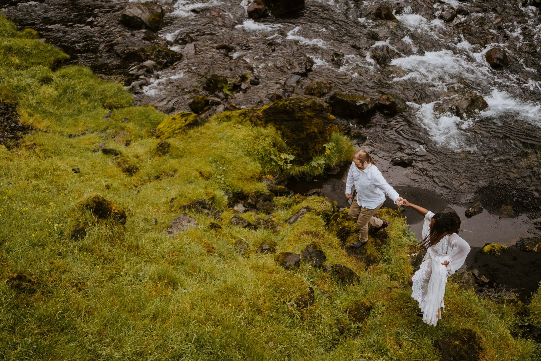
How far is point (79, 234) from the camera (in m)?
6.10
